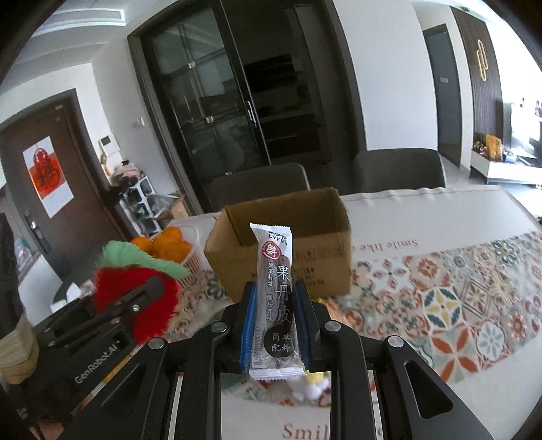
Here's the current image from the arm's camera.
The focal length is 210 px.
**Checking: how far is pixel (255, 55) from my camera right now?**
Approximately 235.4 cm.

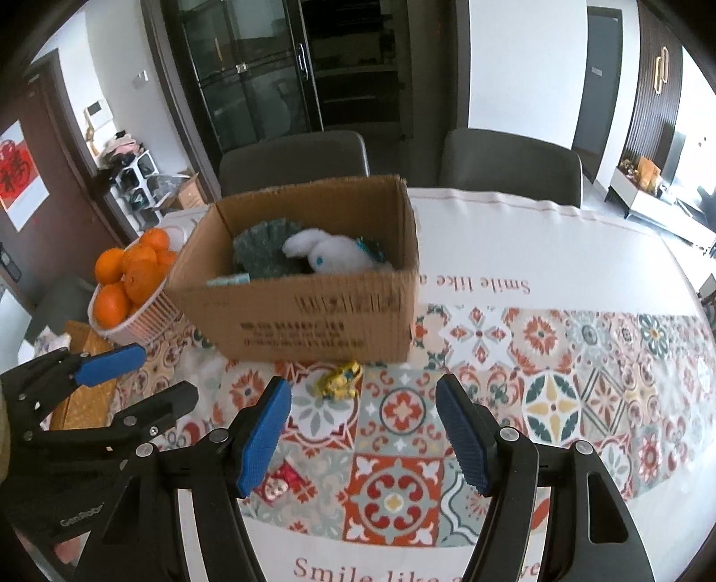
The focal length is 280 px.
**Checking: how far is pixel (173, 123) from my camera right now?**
Approximately 104.3 cm.

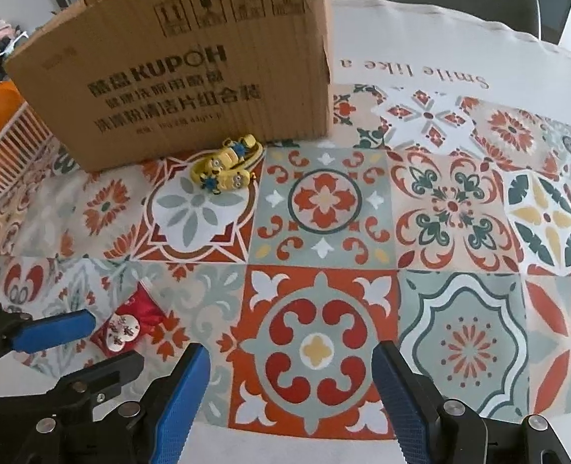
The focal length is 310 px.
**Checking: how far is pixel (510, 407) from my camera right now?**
Approximately 12.5 cm.

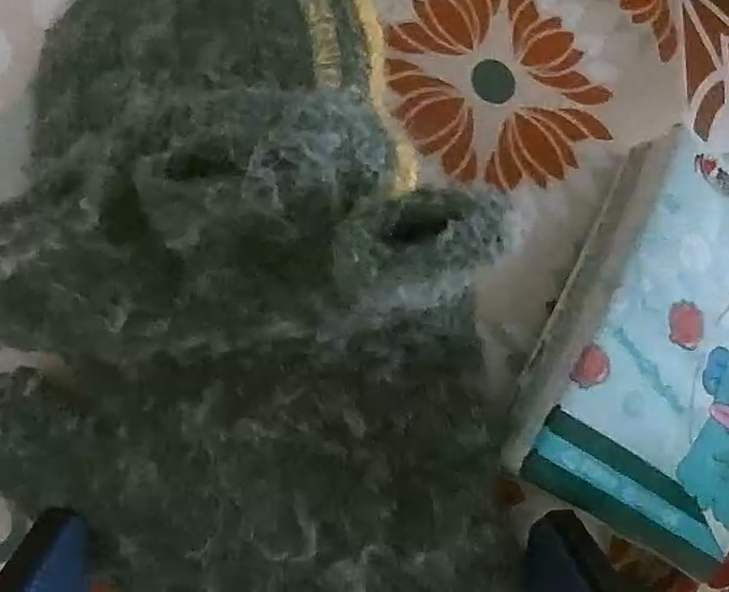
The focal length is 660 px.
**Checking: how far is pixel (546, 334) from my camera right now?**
Approximately 12.6 cm.

